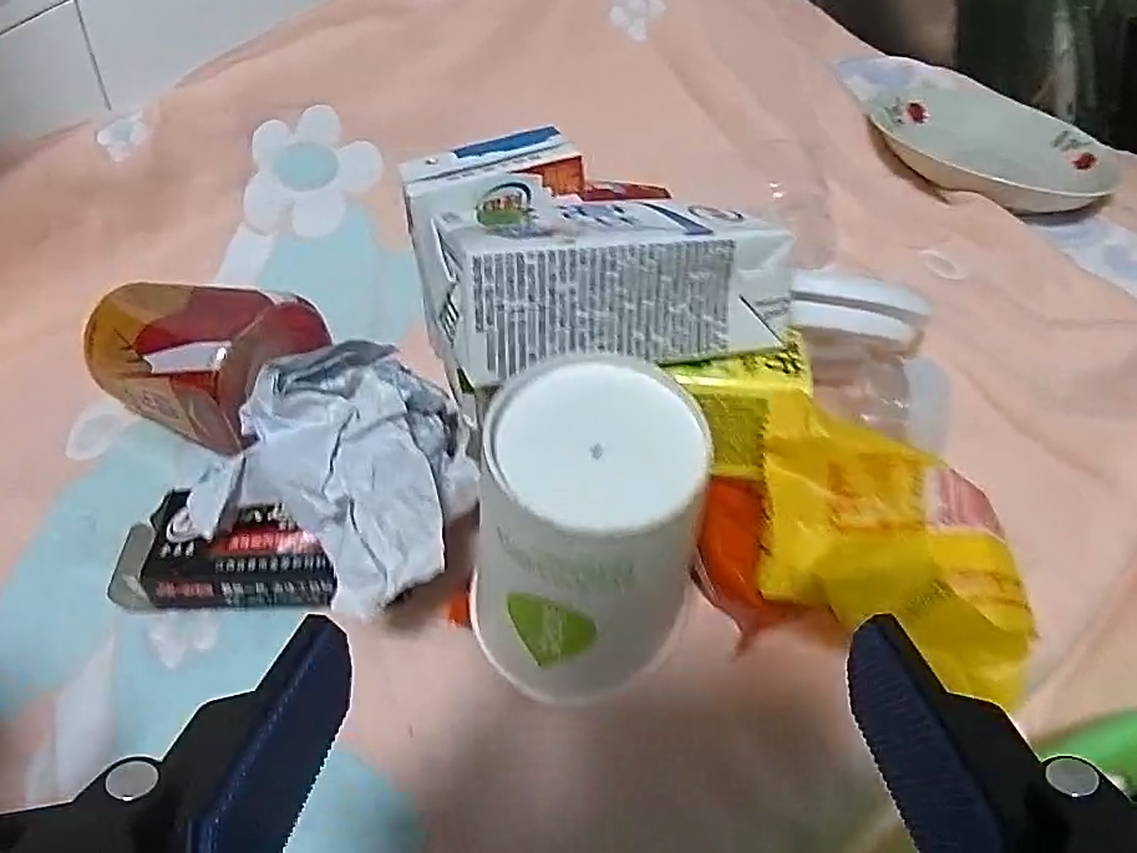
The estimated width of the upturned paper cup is 5.1cm.
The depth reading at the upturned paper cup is 16.3cm.
